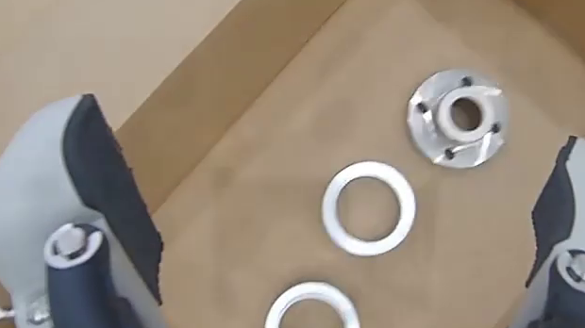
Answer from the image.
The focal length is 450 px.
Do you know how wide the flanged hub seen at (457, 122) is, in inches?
2.2 inches.
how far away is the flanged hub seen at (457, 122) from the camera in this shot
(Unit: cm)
24.6 centimetres.
